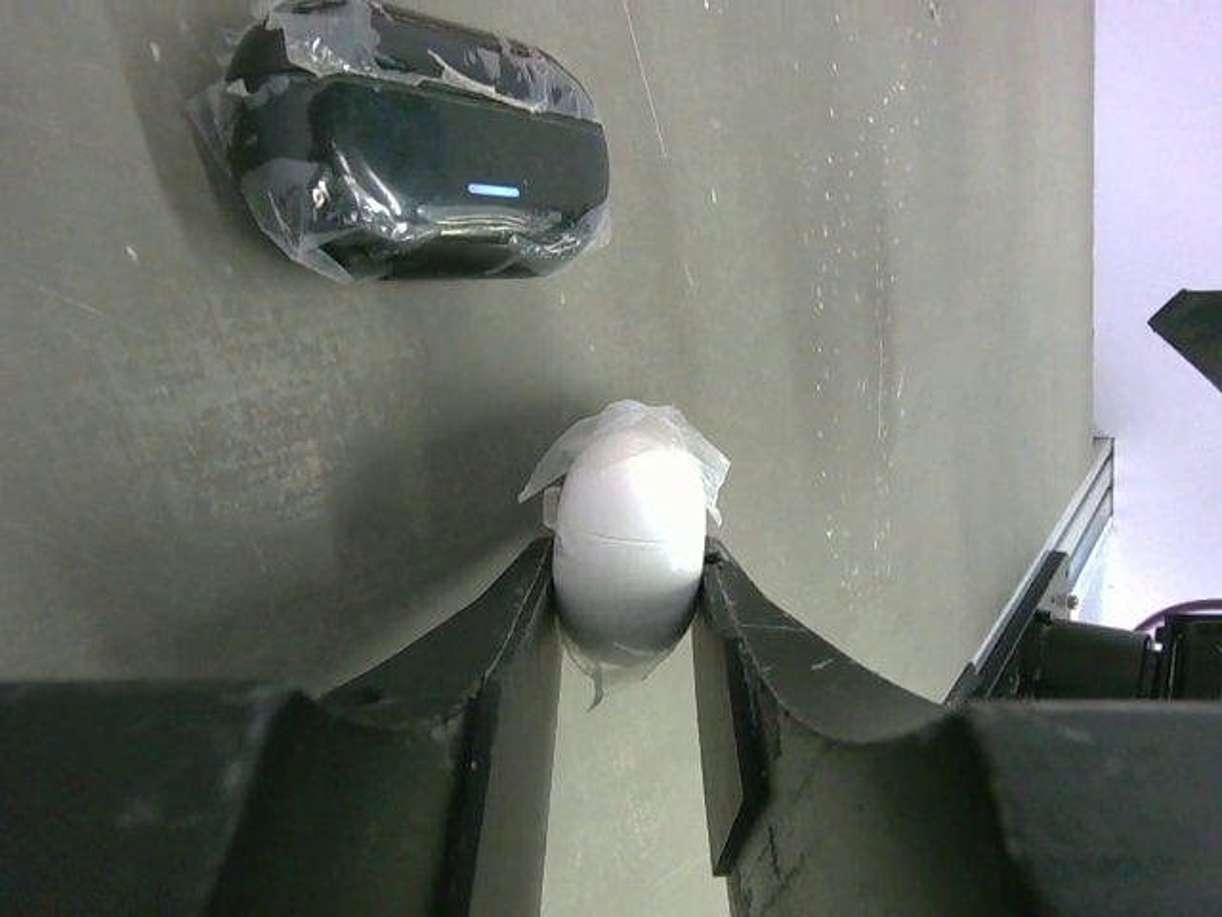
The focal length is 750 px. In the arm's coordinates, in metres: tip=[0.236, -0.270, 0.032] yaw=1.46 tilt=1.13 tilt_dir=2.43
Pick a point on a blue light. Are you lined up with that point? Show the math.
Blue light: pixel (478, 190)
Where the gripper would land if it went straight down: (551, 546)
Offset right in the image ≈ -0.041 m
Offset up in the image ≈ 0.061 m
Image right, in the arm's axes = (cos(yaw), sin(yaw)) = (cos(1.46), sin(1.46)) = (0.111, 0.994)
Image up, in the arm's axes = (-sin(yaw), cos(yaw)) = (-0.994, 0.111)
Move = offset right × image right + offset up × image up = -0.041 × (0.111, 0.994) + 0.061 × (-0.994, 0.111) = (-0.065, -0.034) m
Target = tip + move = (0.236, -0.270) + (-0.065, -0.034) = (0.171, -0.304) m
Length of the move = √((-0.065)² + (-0.034)²) = 0.073 m
Lined up (within 0.02 m)? 0.073 ≥ 0.02, so no
